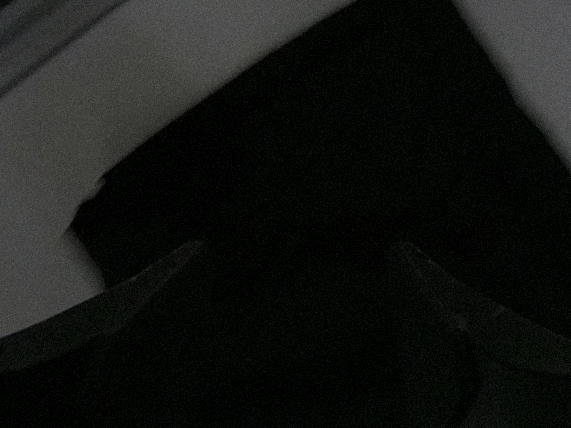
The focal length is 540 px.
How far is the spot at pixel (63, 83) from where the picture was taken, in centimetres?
Estimated at 28.6 cm.
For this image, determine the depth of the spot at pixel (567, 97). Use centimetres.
28.7 cm or so.
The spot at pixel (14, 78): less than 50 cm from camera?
Yes.
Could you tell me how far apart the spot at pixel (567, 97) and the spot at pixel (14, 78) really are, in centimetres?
Around 30.0 cm.
